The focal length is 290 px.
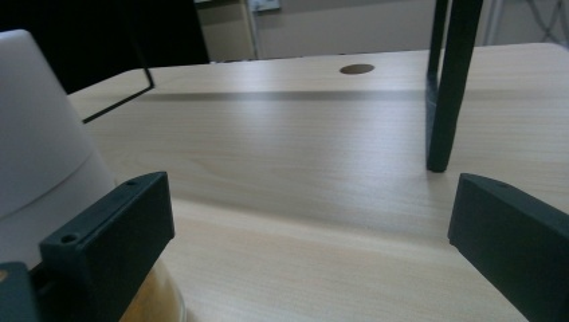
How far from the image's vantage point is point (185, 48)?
4.609 ft

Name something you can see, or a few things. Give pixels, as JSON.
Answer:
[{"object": "white-lidded jar", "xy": [40, 146]}]

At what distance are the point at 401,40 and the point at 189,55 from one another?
1071mm

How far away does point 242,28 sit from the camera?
1674 mm

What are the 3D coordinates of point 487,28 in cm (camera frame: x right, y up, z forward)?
(87.3, 56.6, 124.2)

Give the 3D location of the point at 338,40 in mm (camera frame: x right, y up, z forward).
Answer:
(307, 674, 1637)

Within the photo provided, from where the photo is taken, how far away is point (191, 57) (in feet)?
4.717

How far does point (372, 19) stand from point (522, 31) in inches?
25.29

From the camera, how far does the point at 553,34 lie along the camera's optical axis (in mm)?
1176

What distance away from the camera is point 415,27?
4.664ft

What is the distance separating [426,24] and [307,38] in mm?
623

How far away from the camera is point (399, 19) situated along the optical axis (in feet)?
4.731

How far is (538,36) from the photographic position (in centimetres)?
119.5

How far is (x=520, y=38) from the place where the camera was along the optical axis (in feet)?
4.006
